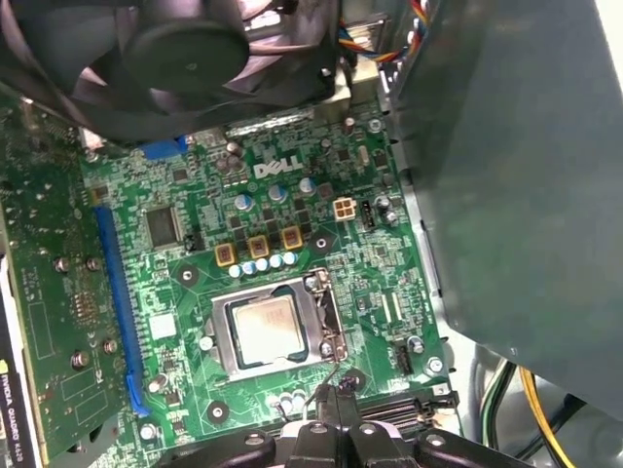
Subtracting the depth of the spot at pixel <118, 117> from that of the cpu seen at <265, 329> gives six centimetres.
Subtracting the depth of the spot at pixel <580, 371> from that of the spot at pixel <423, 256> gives eleven centimetres.
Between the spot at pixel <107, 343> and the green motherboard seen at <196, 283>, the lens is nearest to the spot at pixel <107, 343>.
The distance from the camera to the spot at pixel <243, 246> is twenty-one centimetres.
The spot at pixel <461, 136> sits fourteen centimetres from the camera.
